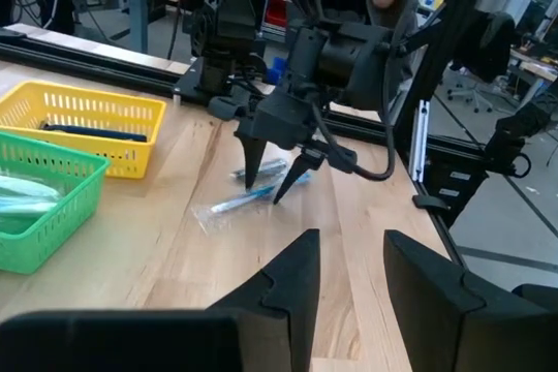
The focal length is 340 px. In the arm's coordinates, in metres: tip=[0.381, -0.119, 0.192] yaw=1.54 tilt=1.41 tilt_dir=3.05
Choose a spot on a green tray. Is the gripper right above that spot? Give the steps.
Green tray: pixel (32, 158)
Where the gripper would land: below the picture
Offset right in the picture ≈ -0.254 m
Offset up in the picture ≈ 0.202 m
Picture right, in the arm's axes = (cos(yaw), sin(yaw)) = (cos(1.54), sin(1.54)) = (0.031, 1.000)
Picture up, in the arm's axes = (-sin(yaw), cos(yaw)) = (-1.000, 0.031)
Move = offset right * picture right + offset up * picture up = -0.254 * (0.031, 1.000) + 0.202 * (-1.000, 0.031) = (-0.210, -0.248) m
New position = tip + move = (0.381, -0.119) + (-0.210, -0.248) = (0.171, -0.367) m
Distance to move = sqrt((-0.210)^2 + (-0.248)^2) = 0.325 m
Lined up (within 0.02 m)? 0.325 >= 0.02, so no
